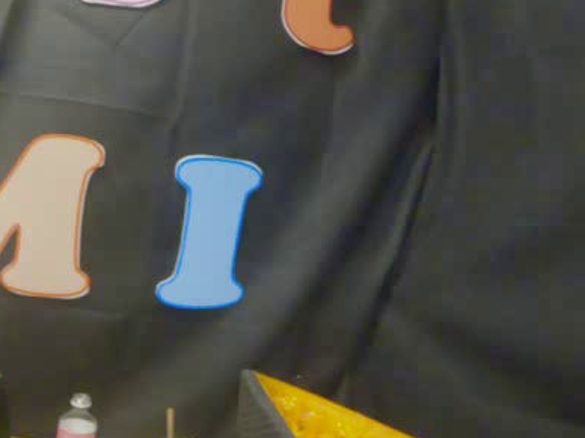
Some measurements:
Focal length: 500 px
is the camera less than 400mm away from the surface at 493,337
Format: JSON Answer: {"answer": false}
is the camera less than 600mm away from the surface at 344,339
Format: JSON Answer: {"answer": false}
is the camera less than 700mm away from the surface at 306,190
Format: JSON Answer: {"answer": false}
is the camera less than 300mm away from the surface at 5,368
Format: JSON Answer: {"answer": false}
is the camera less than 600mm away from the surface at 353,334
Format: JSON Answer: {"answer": false}
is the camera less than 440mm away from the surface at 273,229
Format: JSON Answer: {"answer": false}
